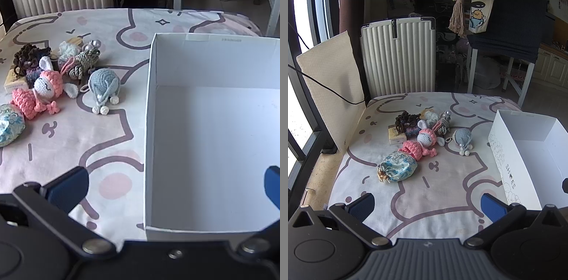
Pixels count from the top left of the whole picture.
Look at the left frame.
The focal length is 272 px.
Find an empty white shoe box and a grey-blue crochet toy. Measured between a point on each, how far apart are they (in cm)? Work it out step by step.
Empty white shoe box: pixel (231, 129), depth ≈ 45.6 cm
Grey-blue crochet toy: pixel (102, 86), depth ≈ 46.3 cm
Difference across the image ≈ 23.4 cm
Depth difference = 46.3 − 45.6 = 0.7 cm
Total distance = √(difference across the image² + depth difference²) = √(23.4² + 0.7²) = 23.4 cm
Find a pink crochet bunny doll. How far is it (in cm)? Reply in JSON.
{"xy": [38, 94], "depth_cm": 45.7}
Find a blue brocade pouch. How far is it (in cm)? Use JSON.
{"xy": [1, 126], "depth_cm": 40.3}
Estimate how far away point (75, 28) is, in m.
0.672
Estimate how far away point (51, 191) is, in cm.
8.9
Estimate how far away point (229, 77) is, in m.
0.507
